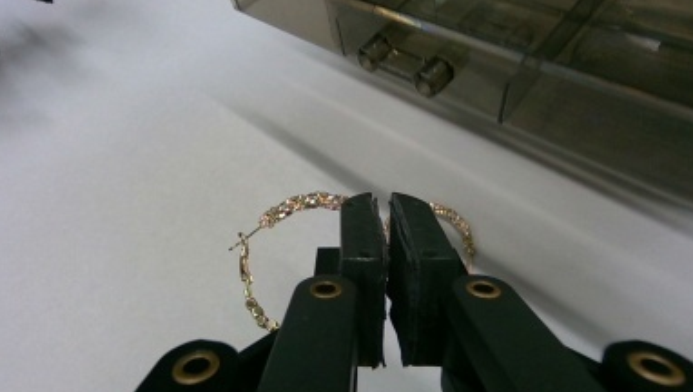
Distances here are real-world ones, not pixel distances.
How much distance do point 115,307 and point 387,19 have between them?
0.592ft

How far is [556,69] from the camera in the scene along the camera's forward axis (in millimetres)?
103

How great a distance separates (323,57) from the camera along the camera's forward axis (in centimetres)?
28.0

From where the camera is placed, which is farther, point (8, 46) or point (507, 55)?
point (8, 46)

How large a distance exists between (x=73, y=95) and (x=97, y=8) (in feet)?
0.43

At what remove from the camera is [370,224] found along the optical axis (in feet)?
0.30

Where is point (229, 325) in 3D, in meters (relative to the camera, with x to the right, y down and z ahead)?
(-0.053, 0.059, 0.177)

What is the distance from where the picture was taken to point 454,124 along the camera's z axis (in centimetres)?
22.7

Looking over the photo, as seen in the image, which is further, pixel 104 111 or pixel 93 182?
pixel 104 111

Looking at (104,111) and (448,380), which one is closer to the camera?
(448,380)

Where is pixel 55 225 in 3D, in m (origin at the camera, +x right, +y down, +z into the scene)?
(-0.169, 0.017, 0.227)

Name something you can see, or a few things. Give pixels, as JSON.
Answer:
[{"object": "gold hoop earring", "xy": [276, 211]}]

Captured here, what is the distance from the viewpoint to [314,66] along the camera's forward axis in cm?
27.6

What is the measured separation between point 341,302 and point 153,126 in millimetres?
245

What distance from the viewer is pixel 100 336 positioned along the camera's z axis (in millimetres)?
183

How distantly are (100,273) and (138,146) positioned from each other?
90mm

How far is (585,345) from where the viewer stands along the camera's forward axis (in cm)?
15.2

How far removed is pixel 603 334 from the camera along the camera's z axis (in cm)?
15.3
